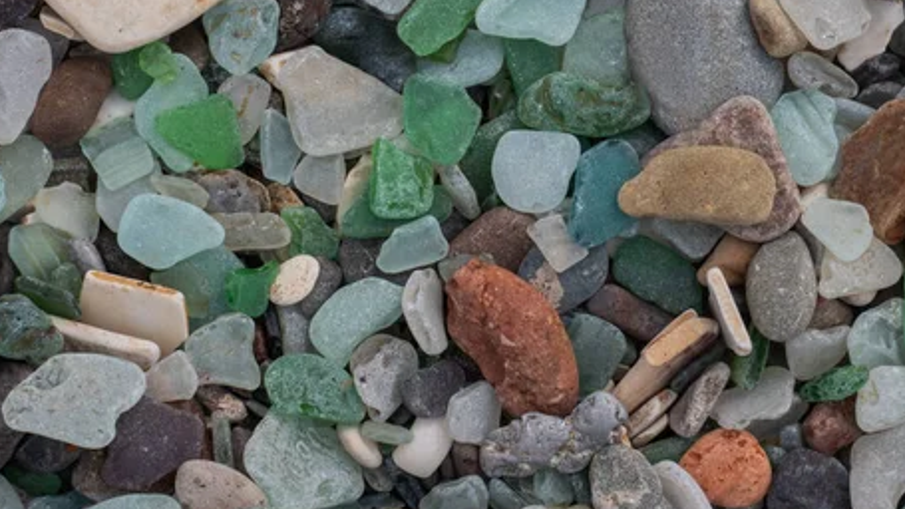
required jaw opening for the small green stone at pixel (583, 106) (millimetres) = 11
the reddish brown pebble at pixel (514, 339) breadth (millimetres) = 18
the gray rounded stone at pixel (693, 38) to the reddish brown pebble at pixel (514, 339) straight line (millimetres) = 69
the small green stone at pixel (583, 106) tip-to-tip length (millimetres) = 26
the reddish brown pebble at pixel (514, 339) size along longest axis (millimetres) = 34
